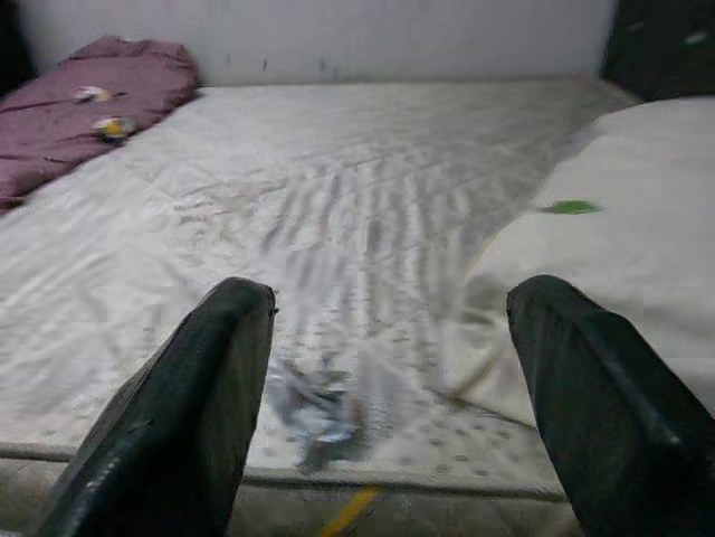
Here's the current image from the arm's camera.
Find which of the spot at pixel x=22, y=476 and the spot at pixel x=621, y=286 lies farther from the camera. spot at pixel x=22, y=476
I'd like the distance from the camera to the crumpled scrap seen at x=317, y=414. I need it in centimetres. Number only. 36.5
Please determine how far apart the spot at pixel x=426, y=206 and the crumpled scrap seen at x=317, y=414 are. I need it in centimetres. Number only. 41.6
Is the spot at pixel x=426, y=206 set back farther from the camera than the spot at pixel x=408, y=459? Return a boolean. True
What depth would a depth sensor at the camera report for the spot at pixel x=499, y=461 (centimetres)? Number only. 33.9
